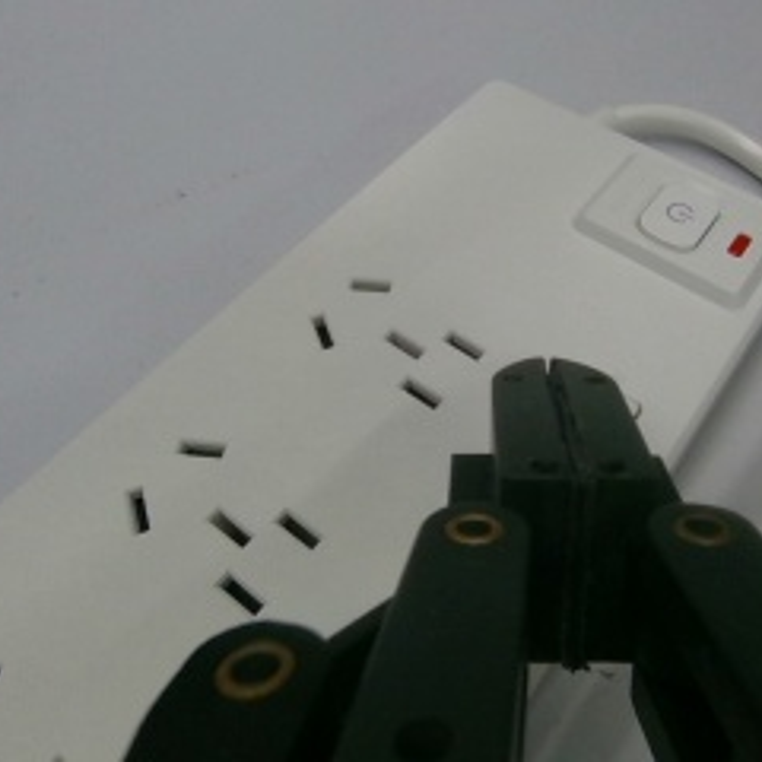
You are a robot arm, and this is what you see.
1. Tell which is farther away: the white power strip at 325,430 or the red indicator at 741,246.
the red indicator
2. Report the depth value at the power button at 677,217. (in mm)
142 millimeters
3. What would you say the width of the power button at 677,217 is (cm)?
1.3 centimeters
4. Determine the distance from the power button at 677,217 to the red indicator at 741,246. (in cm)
1.4 centimeters
